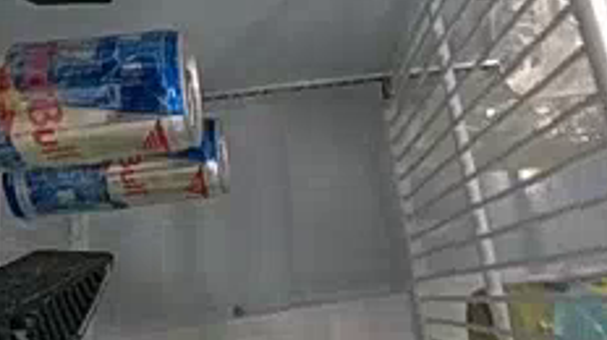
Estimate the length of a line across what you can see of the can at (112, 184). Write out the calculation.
Physical span ≈ 13.4 cm
Edge pixels: (15, 211), (227, 153)
Span in the image = √((227 - 15)² + (211 - 153)²) = 220 px
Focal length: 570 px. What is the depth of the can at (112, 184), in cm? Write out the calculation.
Depth = focal length · physical span / span in the image = 570 · 13.4 / 220 = 34.7 cm
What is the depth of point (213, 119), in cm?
36.4
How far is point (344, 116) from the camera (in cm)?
54.1
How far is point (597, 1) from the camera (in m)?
0.185
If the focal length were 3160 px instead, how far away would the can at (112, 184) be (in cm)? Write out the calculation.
Depth = focal length · physical span / span in the image = 3160 · 13.4 / 220 = 192.5 cm
